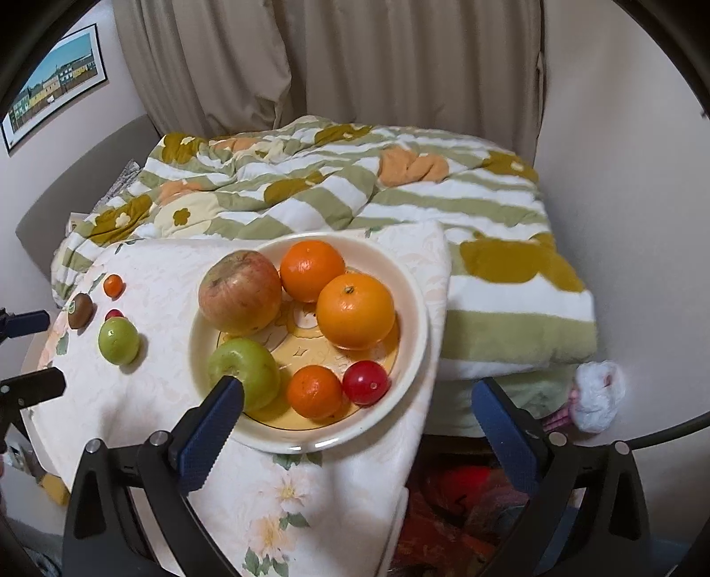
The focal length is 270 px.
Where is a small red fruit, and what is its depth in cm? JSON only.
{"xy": [366, 381], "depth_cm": 16.8}
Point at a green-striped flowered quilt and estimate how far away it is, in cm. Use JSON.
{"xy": [521, 311], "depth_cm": 34.0}
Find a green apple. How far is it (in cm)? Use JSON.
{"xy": [242, 359], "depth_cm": 16.6}
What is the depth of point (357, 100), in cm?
104.9
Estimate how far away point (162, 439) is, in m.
0.061
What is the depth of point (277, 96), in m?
0.938
